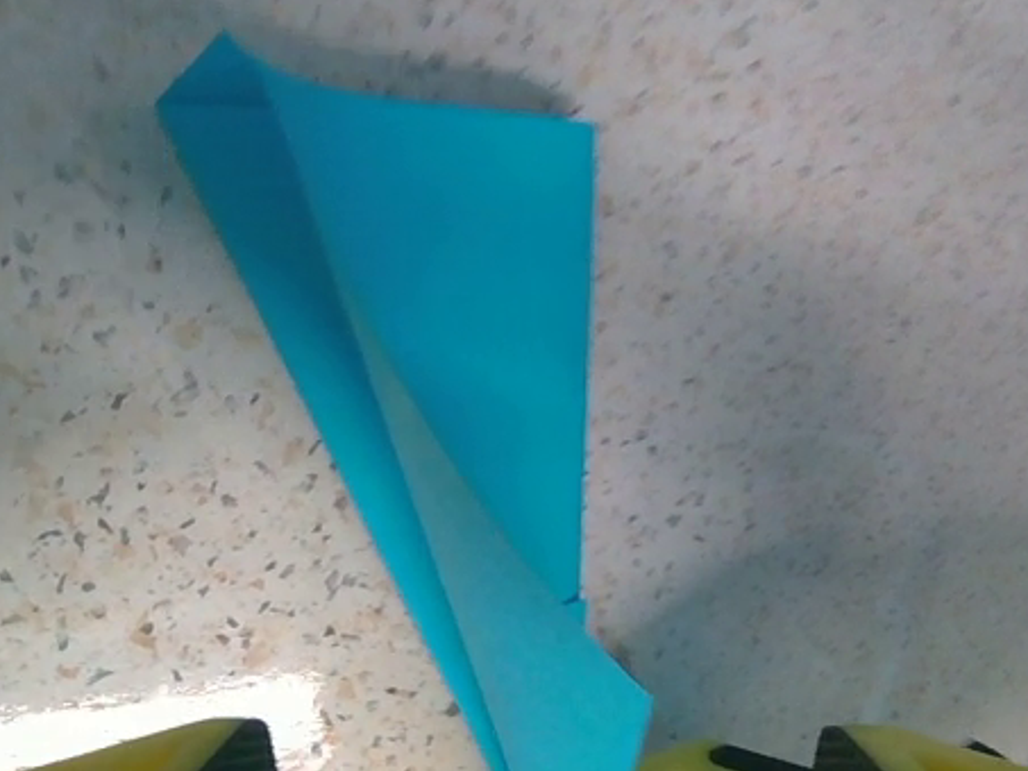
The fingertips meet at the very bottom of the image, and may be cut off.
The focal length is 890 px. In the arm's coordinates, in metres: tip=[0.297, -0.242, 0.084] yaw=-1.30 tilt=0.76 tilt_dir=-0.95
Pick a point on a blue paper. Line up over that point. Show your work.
Blue paper: at (407, 241)
Going straight down, the gripper lands at: (249, 565)
Error right in the image ~ 0.030 m
Error up in the image ~ 0.053 m
Image right, in the arm's axes = (cos(yaw), sin(yaw)) = (cos(-1.30), sin(-1.30)) = (0.267, -0.964)
Image up, in the arm's axes = (-sin(yaw), cos(yaw)) = (0.964, 0.267)
Move = error right * image right + error up * image up = 0.030 * (0.267, -0.964) + 0.053 * (0.964, 0.267) = (0.059, -0.015) m
Goal = tip + move = (0.297, -0.242) + (0.059, -0.015) = (0.356, -0.257) m
Distance to move = sqrt(0.059**2 + (-0.015)**2) = 0.061 m
Lined up already (within 0.02 m)? 0.061 >= 0.02, so no
